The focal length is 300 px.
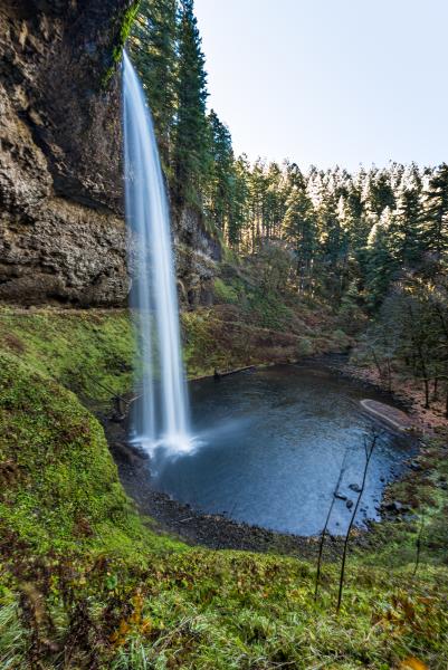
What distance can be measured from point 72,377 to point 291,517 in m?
13.0

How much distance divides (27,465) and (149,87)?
98.0 ft

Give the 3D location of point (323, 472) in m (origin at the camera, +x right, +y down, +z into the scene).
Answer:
(4.62, 6.41, 13.73)

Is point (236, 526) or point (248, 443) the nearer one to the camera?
point (236, 526)

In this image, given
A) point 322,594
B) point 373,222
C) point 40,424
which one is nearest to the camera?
point 322,594

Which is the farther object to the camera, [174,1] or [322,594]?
[174,1]

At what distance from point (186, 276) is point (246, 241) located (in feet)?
113

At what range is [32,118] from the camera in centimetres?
1539

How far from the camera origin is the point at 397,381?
2634cm

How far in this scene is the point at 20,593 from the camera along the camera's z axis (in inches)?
105

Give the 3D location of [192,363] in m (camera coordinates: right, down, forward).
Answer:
(-2.87, 2.62, 27.12)

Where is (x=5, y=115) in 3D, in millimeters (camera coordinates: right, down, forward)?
(-10531, -10558, 14211)

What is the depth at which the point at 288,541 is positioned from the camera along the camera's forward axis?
9492 mm

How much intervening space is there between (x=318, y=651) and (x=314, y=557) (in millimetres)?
7335

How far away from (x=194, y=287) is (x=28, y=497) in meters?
28.9

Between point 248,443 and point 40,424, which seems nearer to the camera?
point 40,424

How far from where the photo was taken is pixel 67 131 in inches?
668

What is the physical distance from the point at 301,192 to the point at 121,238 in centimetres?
3847

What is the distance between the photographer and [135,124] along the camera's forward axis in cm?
2155

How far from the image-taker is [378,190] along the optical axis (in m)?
60.8

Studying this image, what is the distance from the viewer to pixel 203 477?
42.1 feet

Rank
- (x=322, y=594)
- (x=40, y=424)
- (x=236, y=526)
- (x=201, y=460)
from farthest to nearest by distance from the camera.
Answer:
1. (x=201, y=460)
2. (x=236, y=526)
3. (x=40, y=424)
4. (x=322, y=594)

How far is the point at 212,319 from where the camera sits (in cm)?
3325
